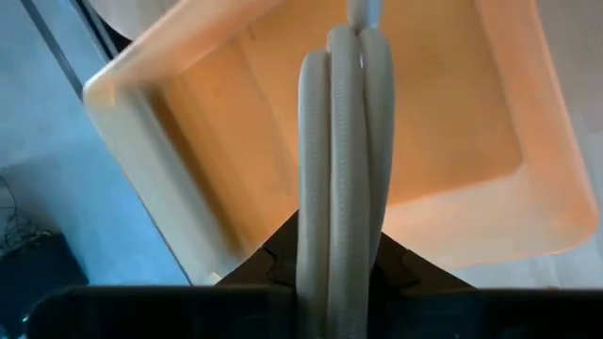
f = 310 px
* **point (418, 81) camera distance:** 0.194 m
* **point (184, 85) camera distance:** 0.254 m
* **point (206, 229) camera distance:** 0.273 m
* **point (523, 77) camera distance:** 0.174 m
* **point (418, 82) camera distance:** 0.194 m
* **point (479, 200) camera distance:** 0.208 m
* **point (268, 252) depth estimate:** 0.070 m
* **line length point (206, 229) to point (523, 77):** 0.258 m
